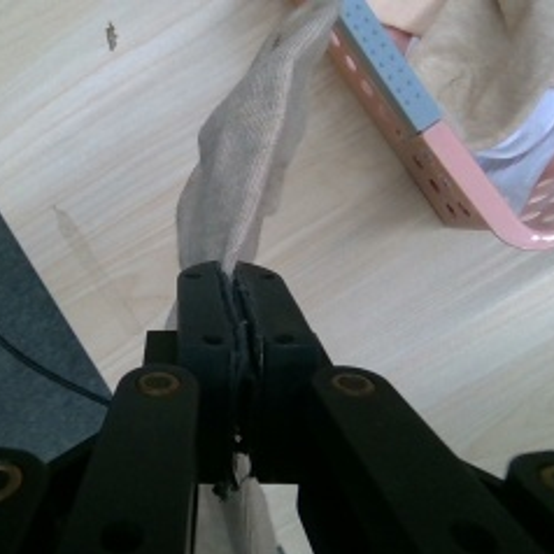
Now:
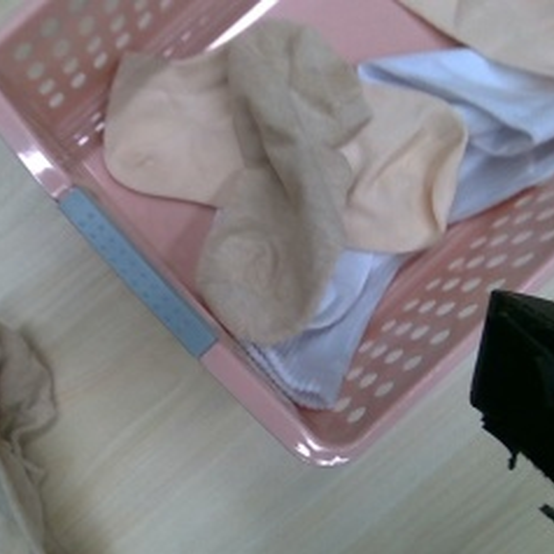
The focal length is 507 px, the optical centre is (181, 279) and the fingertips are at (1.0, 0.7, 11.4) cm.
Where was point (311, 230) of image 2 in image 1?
[536, 40]
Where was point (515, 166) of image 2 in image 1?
out of view
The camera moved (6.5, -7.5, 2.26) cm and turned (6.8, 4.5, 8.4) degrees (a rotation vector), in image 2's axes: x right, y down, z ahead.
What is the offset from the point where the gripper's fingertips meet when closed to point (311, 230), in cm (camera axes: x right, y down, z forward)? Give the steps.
Match in image 1: (536, 40)
Lens distortion: small
Without the rotation = (536, 40) rotated by (-6.8, -4.5, -8.4) degrees = (434, 78)
Shift in y = 78 − 230 = -152 px
Pixels from centre = 78 − 279 = -201 px
Depth = (focal length × move down − pixels from centre × move ahead) / shift = (507 × (-7.5) − (-201) × 2.26) / (-152) = (-3802.5 − (-454.26)) / (-152) = -3348.24 / (-152) = 22.0 cm
Right of the camera = (x − centre x) × depth / focal length = (311 − 181) × 22.0 / 507 = 5.6 cm
Down from the camera = (y − centre y) × depth / focal length = (230 − 279) × 22.0 / 507 = -2.1 cm
Offset = (right, down, depth) − fingertips = (5.6, -2.1, 22.0) − (1.0, 0.7, 11.4) = (4.6, -2.8, 10.6) cm
Would closing now pinch that exact spot? no
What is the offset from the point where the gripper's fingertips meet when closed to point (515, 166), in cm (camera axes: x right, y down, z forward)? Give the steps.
Match in image 1: out of view, so can't triangulate
Estimated depth ≈ 24.8 cm
Right of the camera ≈ 16.5 cm
Down from the camera ≈ -5.6 cm
Offset = (right, down, depth) − fingertips = (16.5, -5.6, 24.8) − (1.0, 0.7, 11.4) = (15.5, -6.3, 13.4) cm
Would closing now pinch that exact spot? no
